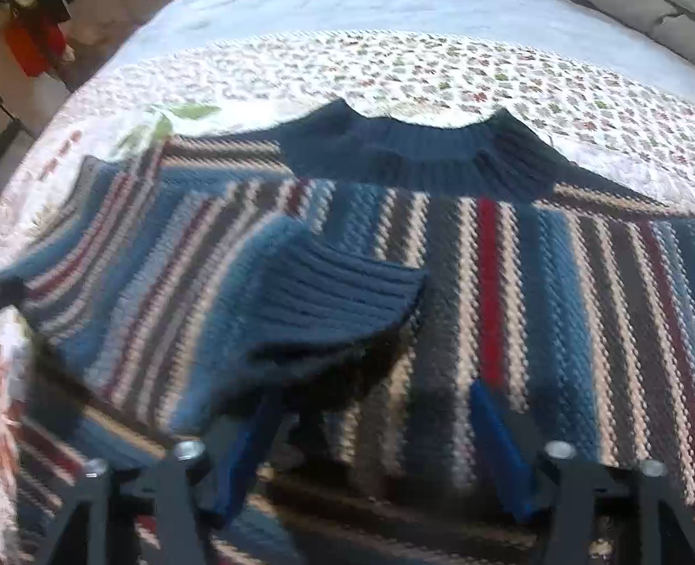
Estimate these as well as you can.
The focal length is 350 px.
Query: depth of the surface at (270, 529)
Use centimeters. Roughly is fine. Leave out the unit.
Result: 13
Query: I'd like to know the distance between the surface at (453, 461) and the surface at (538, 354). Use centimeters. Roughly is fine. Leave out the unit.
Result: 6
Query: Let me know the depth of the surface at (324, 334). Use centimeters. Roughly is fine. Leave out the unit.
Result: 15
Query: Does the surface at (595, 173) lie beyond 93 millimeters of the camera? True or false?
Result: true
